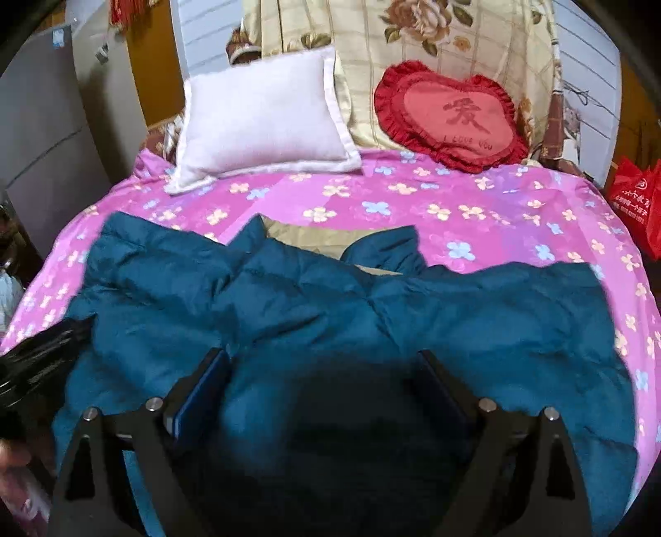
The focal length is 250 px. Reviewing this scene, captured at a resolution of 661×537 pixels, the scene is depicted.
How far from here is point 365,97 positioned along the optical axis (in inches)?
21.37

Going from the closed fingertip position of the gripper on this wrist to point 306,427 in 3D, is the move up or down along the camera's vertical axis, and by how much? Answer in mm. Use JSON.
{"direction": "down", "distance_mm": 20}

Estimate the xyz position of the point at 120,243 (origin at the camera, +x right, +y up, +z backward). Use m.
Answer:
(-0.166, 0.033, -0.163)

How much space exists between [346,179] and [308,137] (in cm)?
14.1

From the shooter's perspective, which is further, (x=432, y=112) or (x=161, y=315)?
(x=432, y=112)

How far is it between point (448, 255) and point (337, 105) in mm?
437

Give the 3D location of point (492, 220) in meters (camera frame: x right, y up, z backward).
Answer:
(0.256, 0.091, -0.301)

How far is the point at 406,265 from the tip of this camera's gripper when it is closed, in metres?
0.114

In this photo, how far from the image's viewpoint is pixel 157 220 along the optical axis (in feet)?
1.277

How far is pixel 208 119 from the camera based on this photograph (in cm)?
44.7

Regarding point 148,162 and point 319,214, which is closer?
point 319,214

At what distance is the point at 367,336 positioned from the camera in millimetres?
121

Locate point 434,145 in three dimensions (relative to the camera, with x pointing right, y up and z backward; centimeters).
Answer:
(28.7, 33.9, -51.4)

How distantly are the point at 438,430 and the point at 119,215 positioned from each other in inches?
10.93

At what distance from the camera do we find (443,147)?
1.675 feet

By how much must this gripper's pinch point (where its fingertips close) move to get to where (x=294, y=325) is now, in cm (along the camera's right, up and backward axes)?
(-1.3, 1.5, 0.6)

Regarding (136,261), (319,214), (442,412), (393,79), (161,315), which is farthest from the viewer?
(393,79)

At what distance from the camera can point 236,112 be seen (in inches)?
17.18

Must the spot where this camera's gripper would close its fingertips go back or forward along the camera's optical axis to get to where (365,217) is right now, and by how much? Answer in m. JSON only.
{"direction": "forward", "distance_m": 0.190}

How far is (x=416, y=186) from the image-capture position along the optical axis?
378 mm

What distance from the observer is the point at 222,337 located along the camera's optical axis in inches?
4.83

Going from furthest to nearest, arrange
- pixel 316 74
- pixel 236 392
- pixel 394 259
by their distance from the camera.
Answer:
pixel 316 74
pixel 394 259
pixel 236 392

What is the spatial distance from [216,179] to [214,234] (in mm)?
212

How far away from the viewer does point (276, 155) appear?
45.9cm

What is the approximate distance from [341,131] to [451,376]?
0.522 m

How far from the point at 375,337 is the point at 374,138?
62.9 centimetres

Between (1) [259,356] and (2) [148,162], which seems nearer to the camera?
(1) [259,356]
